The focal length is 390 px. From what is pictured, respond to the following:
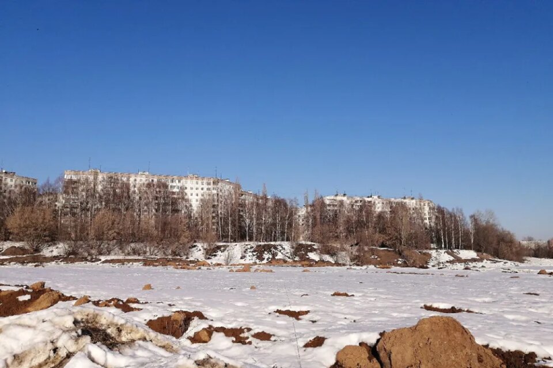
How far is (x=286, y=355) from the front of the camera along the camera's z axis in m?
8.73

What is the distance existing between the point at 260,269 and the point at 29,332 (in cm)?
2808

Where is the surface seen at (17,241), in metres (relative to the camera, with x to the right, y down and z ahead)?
(-41.35, 9.20, 62.56)

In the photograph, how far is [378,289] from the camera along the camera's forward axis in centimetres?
1931

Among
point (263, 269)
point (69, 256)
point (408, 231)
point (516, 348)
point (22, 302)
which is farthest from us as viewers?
point (408, 231)

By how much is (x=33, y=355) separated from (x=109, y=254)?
55.0 m

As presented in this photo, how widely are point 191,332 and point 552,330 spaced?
9.21m

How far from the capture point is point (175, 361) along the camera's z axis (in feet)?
26.6

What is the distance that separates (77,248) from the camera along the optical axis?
58375 mm

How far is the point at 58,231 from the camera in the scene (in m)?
66.9

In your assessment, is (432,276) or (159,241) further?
(159,241)

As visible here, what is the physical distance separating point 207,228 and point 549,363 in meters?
70.1

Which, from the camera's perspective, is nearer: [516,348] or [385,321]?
[516,348]

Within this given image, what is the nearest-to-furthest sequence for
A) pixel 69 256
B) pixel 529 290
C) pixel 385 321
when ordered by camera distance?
1. pixel 385 321
2. pixel 529 290
3. pixel 69 256

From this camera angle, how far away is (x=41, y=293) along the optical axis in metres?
14.6

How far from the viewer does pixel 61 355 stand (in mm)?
8531

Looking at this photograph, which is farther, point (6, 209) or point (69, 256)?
point (6, 209)

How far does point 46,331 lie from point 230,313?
5168 mm

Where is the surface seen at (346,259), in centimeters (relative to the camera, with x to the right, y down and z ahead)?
(1069, 1152, 5981)

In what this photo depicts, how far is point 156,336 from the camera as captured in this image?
9938 mm

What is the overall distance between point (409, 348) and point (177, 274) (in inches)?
962

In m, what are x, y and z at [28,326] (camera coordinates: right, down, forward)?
(-6.04, 3.46, 9.54)

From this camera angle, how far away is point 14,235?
61.4 meters
